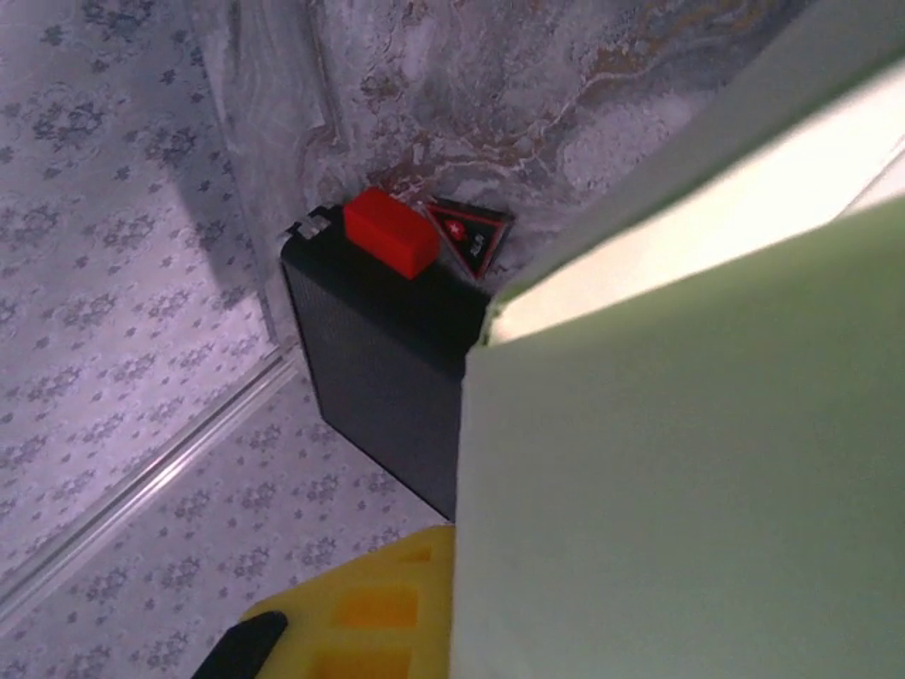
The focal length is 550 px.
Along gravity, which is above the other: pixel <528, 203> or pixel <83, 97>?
pixel <83, 97>
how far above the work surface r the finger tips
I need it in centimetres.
19.2
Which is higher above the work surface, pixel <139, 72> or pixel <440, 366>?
pixel <440, 366>
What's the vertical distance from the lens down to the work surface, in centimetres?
21.3
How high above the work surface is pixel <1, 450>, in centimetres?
30.2
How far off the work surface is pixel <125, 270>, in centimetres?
11.9
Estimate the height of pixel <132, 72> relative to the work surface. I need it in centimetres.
4.1
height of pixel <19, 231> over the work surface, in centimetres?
16.8
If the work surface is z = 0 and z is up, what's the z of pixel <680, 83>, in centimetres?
0.0
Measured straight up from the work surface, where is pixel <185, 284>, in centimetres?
7.4
